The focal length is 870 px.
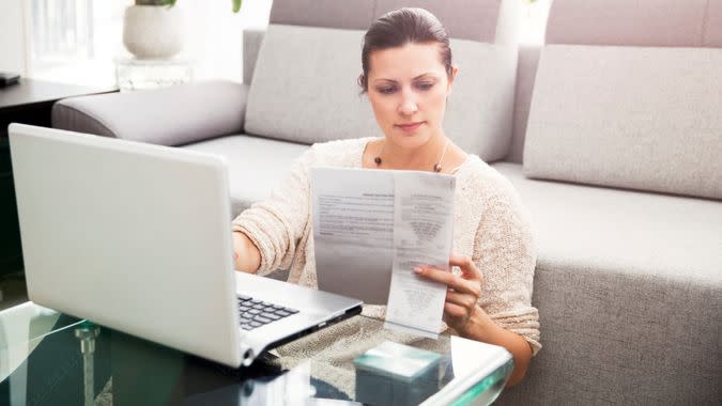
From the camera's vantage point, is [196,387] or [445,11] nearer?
[196,387]

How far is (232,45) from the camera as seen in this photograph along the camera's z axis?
3383 mm

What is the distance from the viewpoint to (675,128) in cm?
195

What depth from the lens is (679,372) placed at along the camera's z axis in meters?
1.46

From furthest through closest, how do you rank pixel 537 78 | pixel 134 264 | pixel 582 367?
pixel 537 78 → pixel 582 367 → pixel 134 264

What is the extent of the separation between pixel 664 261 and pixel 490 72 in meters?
0.87

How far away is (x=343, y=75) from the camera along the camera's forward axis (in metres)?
2.45

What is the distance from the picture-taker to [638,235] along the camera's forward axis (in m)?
1.66

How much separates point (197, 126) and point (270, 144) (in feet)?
0.70

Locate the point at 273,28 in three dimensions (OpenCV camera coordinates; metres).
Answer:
(-0.27, -0.54, 2.66)

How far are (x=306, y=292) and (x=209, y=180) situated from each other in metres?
0.37

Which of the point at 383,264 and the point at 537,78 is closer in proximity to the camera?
the point at 383,264

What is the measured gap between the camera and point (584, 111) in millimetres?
2066

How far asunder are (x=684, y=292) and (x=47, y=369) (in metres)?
1.00

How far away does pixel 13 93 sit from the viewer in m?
2.58

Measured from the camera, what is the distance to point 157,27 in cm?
289

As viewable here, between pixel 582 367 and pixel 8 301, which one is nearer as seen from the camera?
pixel 582 367

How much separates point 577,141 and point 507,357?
1.09 metres

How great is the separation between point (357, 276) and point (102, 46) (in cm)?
282

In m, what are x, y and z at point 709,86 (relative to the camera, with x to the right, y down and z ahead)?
(0.78, -0.26, 1.95)

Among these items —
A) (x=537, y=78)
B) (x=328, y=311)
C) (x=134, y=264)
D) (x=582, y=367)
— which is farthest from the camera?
(x=537, y=78)

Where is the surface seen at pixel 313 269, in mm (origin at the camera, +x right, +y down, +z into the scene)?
(-77, 110, 1423)

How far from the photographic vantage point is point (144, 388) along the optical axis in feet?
3.34
